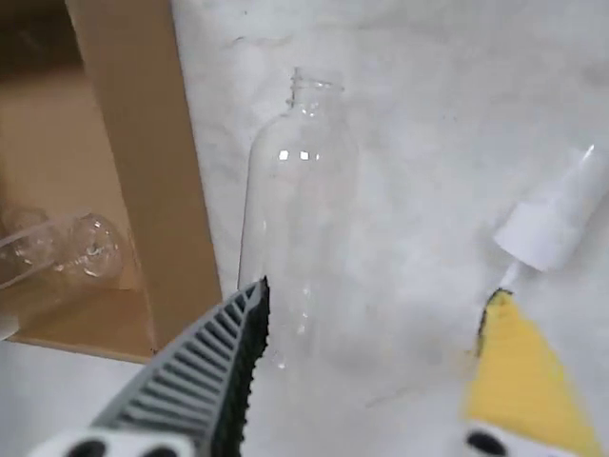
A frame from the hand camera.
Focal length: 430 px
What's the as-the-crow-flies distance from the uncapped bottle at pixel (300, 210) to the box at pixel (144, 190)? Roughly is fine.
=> I'd say 6 cm.
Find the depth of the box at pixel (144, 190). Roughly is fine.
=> About 16 cm.
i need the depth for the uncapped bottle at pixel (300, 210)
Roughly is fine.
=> 18 cm from the camera.
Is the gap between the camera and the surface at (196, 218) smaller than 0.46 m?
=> Yes
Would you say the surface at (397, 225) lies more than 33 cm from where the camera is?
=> No
